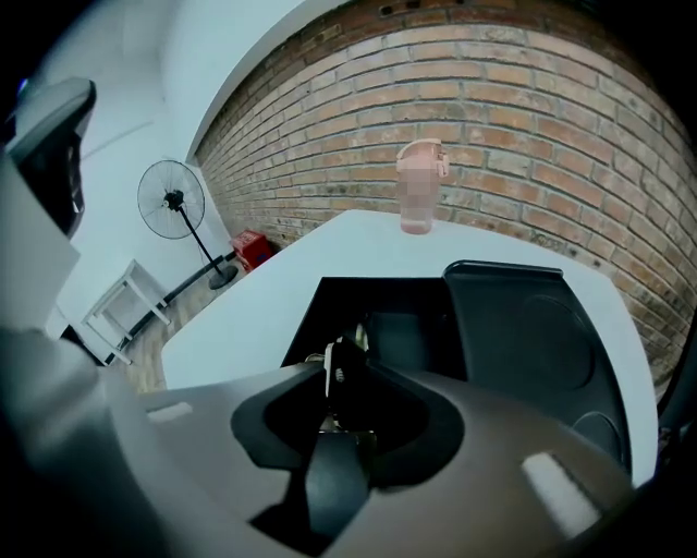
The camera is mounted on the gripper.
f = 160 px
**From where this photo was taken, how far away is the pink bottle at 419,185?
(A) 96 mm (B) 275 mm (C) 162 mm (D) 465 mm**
B

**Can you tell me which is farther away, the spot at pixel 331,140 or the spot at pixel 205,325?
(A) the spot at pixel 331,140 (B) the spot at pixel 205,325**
A

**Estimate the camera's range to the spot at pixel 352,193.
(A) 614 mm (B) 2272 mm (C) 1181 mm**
A

